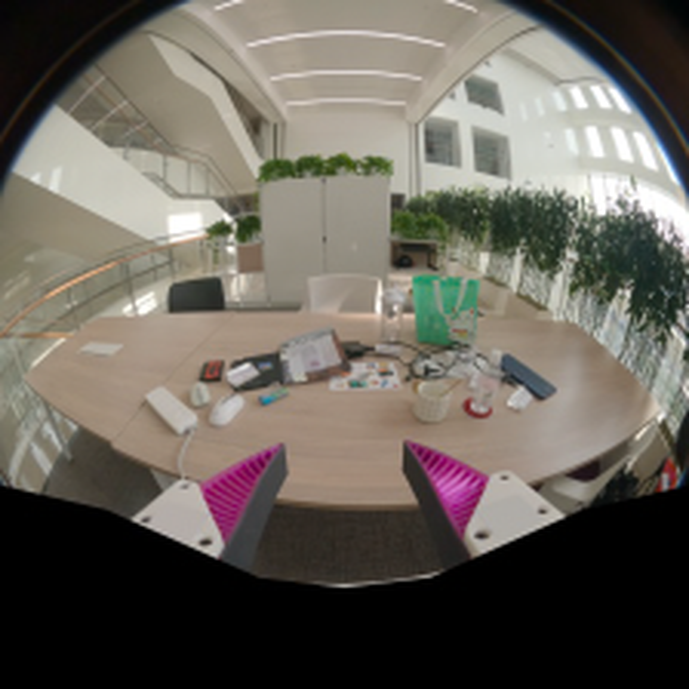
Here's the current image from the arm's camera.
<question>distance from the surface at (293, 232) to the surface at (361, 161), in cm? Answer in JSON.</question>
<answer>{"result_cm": 123.2}</answer>
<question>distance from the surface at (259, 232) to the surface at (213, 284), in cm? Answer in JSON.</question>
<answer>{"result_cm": 180.4}</answer>
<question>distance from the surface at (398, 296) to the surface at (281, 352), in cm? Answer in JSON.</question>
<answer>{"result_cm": 44.9}</answer>
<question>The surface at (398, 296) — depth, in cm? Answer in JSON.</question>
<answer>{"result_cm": 91.3}</answer>
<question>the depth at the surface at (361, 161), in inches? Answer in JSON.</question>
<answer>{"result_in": 107.6}</answer>
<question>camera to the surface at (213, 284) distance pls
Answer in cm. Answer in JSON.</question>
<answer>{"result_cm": 163.4}</answer>
